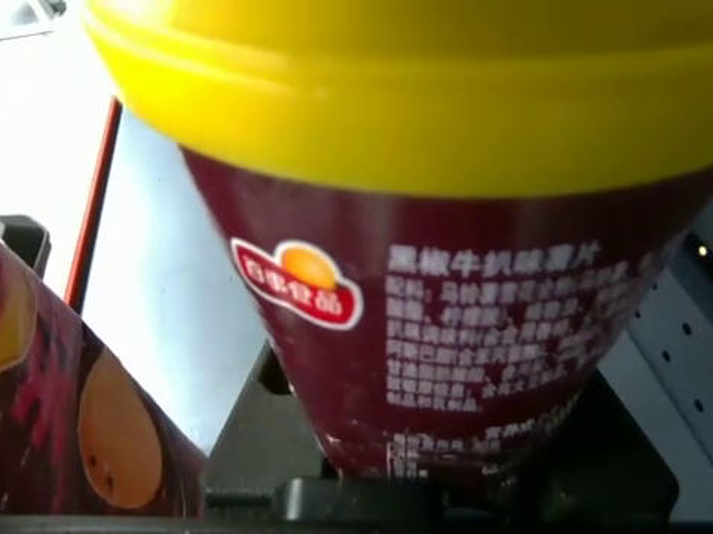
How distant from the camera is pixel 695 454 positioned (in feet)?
0.687

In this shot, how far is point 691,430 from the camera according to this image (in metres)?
0.215

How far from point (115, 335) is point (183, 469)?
5.44 inches

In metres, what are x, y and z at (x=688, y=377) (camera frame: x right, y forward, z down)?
(0.148, 0.212, 0.049)

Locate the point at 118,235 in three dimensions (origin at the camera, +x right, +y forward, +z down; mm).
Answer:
(-162, 333, -22)

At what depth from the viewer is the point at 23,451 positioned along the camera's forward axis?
0.337 ft

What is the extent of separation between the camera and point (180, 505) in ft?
0.537

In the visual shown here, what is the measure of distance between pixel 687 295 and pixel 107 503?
227 millimetres

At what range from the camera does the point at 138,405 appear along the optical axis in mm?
160

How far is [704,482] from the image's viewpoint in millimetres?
202

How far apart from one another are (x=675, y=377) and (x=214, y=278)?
0.252 m

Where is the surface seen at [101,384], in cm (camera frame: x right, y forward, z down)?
(-7.5, 14.5, 3.5)

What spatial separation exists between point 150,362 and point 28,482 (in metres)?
0.172

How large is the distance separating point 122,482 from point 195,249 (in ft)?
0.638

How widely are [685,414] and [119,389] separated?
0.773 feet

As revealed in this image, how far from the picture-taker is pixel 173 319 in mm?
286

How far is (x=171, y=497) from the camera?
0.160 meters

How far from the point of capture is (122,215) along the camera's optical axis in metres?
0.344
